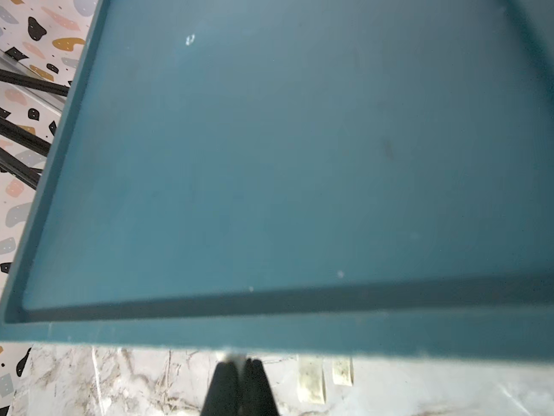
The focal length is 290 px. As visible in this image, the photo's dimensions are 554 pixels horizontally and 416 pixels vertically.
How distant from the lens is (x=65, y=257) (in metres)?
0.095

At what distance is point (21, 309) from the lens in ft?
0.311

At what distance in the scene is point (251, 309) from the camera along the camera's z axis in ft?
0.188

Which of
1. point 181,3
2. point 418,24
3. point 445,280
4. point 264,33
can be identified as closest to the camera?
point 445,280

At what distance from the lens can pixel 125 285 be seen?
7.7 centimetres

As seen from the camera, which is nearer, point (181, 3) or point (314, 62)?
point (314, 62)

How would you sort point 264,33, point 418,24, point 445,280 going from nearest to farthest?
point 445,280 → point 418,24 → point 264,33

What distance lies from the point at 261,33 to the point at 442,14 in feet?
0.160

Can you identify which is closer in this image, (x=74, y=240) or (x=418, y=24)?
(x=418, y=24)

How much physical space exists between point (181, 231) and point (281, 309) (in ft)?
0.118

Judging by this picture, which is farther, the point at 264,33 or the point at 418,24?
the point at 264,33

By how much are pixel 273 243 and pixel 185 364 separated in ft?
1.047

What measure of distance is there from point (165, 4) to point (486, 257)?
15.2cm

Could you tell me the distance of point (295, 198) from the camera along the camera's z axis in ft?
0.208

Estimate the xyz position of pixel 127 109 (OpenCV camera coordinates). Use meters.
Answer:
(-0.063, -0.039, 0.113)

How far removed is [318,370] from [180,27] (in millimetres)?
258

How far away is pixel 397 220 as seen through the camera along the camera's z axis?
0.174 ft

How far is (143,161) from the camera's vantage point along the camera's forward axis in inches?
3.76

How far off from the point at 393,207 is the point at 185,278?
4.8 centimetres

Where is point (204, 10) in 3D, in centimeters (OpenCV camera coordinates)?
(-2.9, -7.3, 11.3)

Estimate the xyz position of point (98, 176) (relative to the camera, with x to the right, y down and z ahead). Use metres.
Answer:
(-0.070, -0.012, 0.105)

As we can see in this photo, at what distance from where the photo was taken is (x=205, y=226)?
7.2 centimetres

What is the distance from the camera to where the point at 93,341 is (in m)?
0.071
